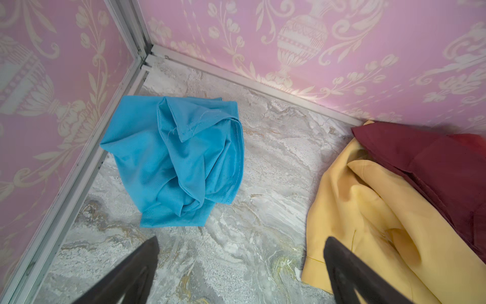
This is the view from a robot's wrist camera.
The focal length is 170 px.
Question: What is the distance that the fingertips are from the cloth at pixel (173, 157)? (in mm)
Answer: 177

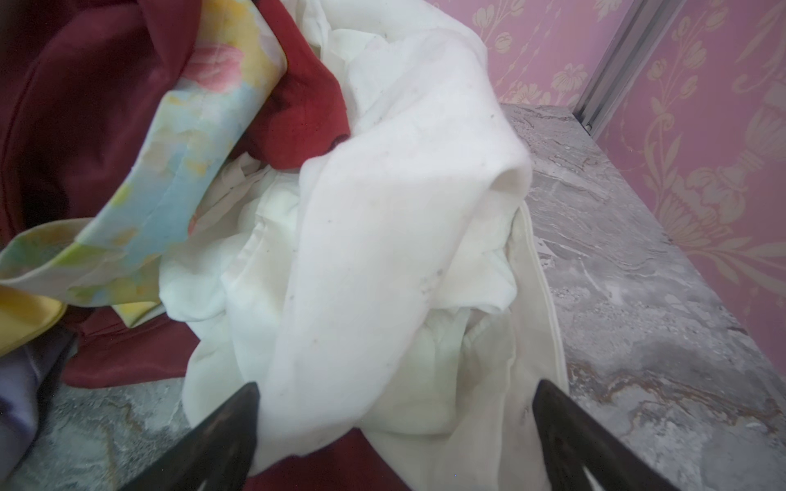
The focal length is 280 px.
Question: What is the distance that the fingertips are from the dark maroon cloth at pixel (85, 106)? (in mm)
Answer: 155

